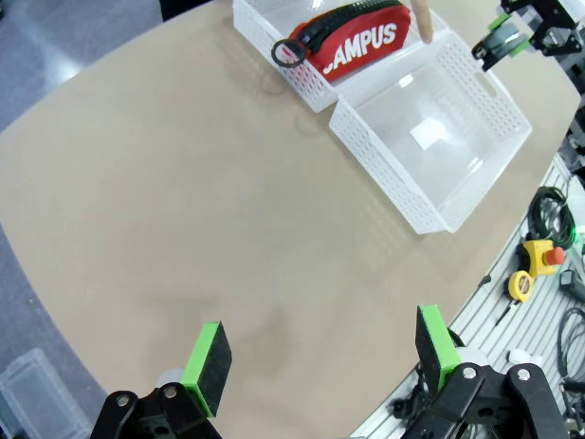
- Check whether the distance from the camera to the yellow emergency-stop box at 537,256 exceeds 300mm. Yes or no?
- Yes.
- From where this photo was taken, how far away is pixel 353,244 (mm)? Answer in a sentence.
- It's 419mm away.
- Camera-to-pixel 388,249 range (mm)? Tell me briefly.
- Looks like 428mm.
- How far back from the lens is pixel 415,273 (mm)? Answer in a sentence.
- I'd say 429mm.
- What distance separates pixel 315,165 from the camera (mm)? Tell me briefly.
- Maybe 432mm.
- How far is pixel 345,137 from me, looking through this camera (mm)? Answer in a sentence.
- It's about 430mm away.
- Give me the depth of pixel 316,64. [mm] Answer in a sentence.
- The camera is 403mm from pixel 316,64.
